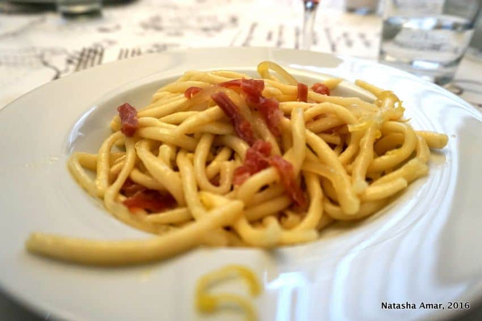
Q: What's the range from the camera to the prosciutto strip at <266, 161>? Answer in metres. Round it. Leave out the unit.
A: 0.26
